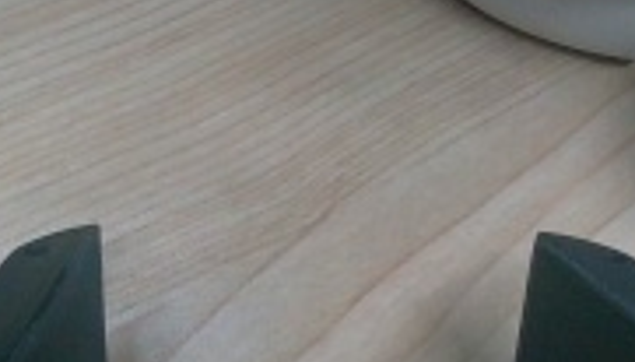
Input: Quick one: depth of the surface at (598, 296)?
Output: 0.081m
Input: Could you estimate how far the surface at (580, 332) is from the camera?
Output: 0.084m
Input: Any idea how far the surface at (135, 36) is from the surface at (299, 36)?
Output: 0.030m
Input: Depth of the surface at (601, 202) from the viewer?
Output: 0.126m
Input: the depth at the surface at (552, 205)?
Output: 0.125m
Input: Is the surface at (135, 36) at less than 0.3m from the camera?
Output: yep
Input: distance the surface at (598, 296) and the surface at (552, 205)
Output: 0.046m
Input: What's the length of the vector from the surface at (608, 223) to the surface at (580, 332)?
Output: 0.045m
